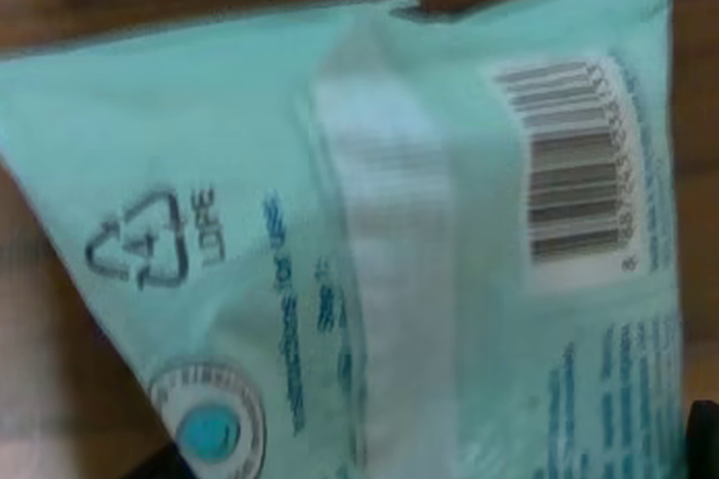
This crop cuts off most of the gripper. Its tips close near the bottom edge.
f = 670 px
Measured sideways from the fingers, the position of the packet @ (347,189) is 1 cm left.
To aim directly at the packet, the end effector must shift, in its own camera frame, up.
In the photo, the barcode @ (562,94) is found to the right of the gripper.
On the wrist cam picture, the barcode is away from where the fingers aim, vertically, by 5 cm up.
